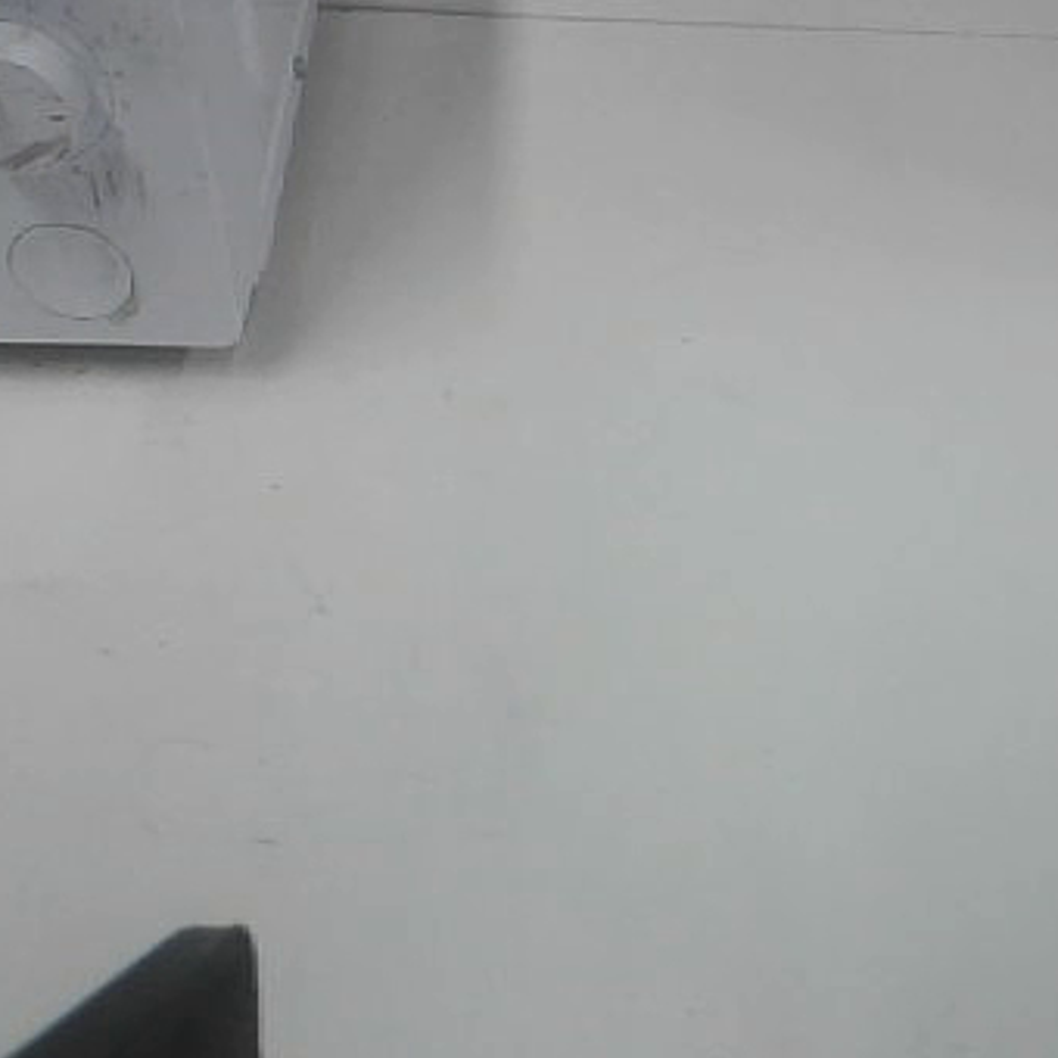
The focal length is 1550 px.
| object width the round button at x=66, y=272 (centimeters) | 3.6 |
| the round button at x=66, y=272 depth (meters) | 0.478 |
